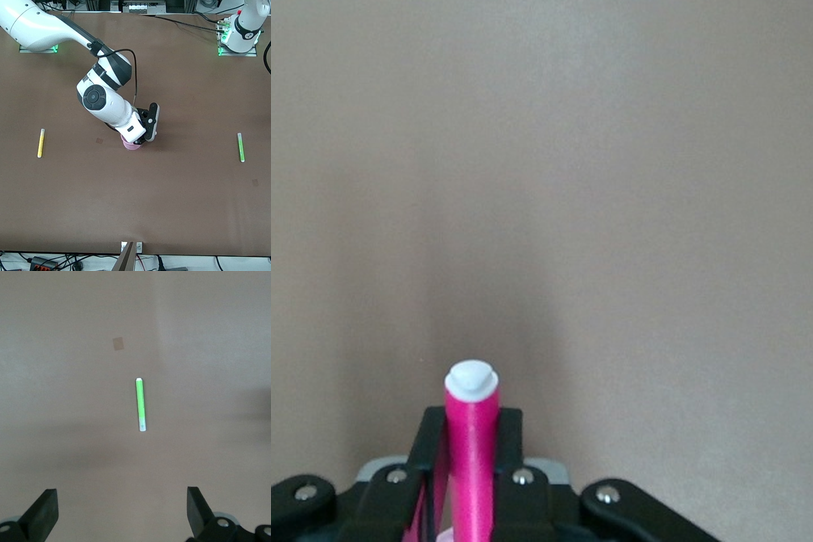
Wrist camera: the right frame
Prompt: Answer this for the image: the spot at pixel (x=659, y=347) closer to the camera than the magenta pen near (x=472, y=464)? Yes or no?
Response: no

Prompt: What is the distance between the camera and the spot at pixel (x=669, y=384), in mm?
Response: It's 306 mm away.

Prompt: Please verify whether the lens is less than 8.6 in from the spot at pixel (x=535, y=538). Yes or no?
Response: yes

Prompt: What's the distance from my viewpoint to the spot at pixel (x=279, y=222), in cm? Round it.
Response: Somewhere near 35 cm.

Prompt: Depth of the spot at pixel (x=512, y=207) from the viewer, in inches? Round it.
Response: The spot at pixel (x=512, y=207) sits about 14 in away.

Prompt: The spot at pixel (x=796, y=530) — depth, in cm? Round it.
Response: Maybe 28 cm.

